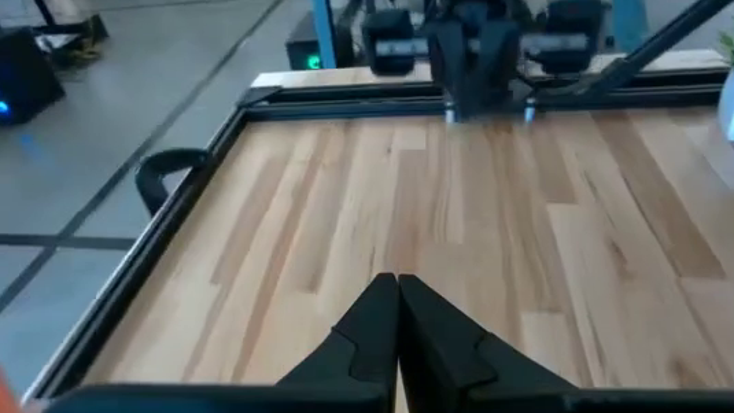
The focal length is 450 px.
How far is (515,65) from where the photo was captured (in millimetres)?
367

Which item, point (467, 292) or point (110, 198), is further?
point (110, 198)

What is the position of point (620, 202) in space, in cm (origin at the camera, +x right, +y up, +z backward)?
(27.1, 0.4, -47.5)

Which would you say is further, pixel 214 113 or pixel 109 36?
pixel 109 36

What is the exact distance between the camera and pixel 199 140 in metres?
2.43

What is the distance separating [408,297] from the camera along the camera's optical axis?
0.295 feet

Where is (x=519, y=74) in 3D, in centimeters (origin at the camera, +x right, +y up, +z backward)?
(12.9, 11.2, -38.1)

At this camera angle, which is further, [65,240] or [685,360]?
[65,240]

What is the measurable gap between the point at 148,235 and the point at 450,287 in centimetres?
33.5

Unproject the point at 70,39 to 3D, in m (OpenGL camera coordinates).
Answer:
(-2.341, 1.320, -3.496)

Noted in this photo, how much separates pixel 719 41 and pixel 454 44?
0.37 meters

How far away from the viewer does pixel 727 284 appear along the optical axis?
380 mm

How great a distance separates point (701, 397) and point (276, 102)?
747mm

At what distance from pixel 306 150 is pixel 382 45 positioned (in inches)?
10.37

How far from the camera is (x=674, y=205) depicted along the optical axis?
1.518 feet

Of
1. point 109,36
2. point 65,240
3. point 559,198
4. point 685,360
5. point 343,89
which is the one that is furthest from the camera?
point 109,36

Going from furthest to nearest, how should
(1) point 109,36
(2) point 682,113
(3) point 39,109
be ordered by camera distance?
(1) point 109,36 → (3) point 39,109 → (2) point 682,113

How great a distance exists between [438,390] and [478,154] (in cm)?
52.9

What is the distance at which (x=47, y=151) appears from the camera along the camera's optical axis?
2.54 m

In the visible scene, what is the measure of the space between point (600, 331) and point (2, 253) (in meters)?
2.33

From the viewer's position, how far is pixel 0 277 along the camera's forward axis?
1.75 m

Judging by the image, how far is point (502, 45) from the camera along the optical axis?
35.5 centimetres

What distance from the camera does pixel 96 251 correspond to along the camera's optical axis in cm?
180.8
